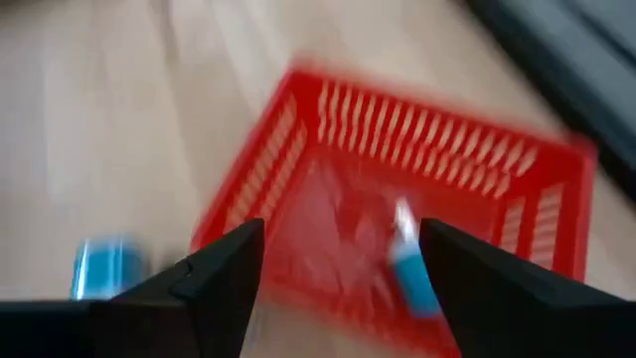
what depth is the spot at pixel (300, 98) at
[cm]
The range from the camera to the spot at pixel (300, 98) is 18.3 cm.
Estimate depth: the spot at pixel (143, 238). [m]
From the viewpoint of this photo, the spot at pixel (143, 238) is 0.195 m away.
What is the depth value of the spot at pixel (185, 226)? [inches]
The range from the camera to the spot at pixel (185, 226) is 7.7 in.
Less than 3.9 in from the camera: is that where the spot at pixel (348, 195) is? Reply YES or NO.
NO
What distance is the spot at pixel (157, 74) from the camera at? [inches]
From the lens, the spot at pixel (157, 74) is about 9.6 in away.
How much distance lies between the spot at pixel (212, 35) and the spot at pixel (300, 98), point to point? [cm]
The Euclidean distance from the spot at pixel (212, 35) to the spot at pixel (300, 98) measures 12.8 cm.
